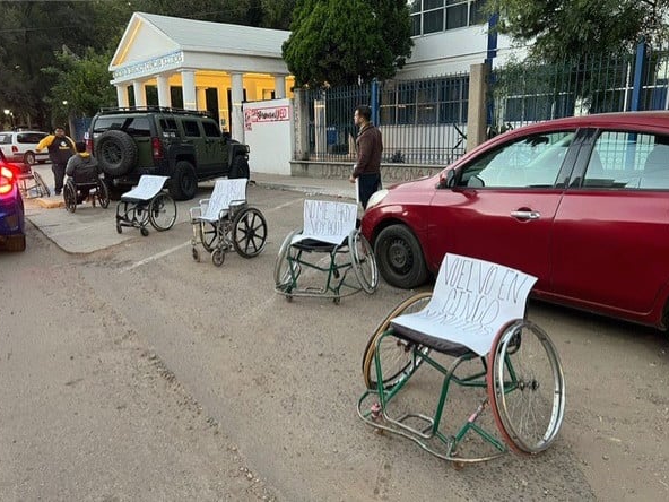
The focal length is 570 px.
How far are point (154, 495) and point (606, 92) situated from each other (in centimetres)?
1038

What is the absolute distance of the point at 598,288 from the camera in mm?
4160

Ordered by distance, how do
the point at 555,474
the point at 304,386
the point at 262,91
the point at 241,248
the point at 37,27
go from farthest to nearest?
the point at 37,27 → the point at 262,91 → the point at 241,248 → the point at 304,386 → the point at 555,474

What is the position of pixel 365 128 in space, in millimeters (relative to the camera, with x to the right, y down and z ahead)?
(430, -1699, 7856)

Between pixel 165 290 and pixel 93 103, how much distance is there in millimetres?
30063

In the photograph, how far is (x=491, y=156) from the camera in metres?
5.03

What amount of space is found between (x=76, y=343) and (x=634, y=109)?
31.5 feet

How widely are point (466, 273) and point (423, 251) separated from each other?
7.21ft

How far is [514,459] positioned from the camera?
2.93 m

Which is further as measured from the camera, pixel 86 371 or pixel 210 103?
pixel 210 103

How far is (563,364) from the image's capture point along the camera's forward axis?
4044 millimetres

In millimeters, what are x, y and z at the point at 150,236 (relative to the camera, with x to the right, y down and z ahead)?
(-2907, -224, 8940)

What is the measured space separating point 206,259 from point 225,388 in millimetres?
3800

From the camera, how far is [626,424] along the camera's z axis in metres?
3.28

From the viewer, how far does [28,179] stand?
20188 millimetres

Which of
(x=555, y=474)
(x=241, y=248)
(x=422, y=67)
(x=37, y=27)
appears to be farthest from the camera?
(x=37, y=27)

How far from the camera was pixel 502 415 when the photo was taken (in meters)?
2.65

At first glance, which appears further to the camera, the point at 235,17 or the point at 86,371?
the point at 235,17

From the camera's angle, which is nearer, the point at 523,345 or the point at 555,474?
the point at 555,474

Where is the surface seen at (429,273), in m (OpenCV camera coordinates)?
(0.94, 0.22, 5.60)

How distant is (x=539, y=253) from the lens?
4430 mm

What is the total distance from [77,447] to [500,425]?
224cm

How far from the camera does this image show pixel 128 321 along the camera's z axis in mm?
5149
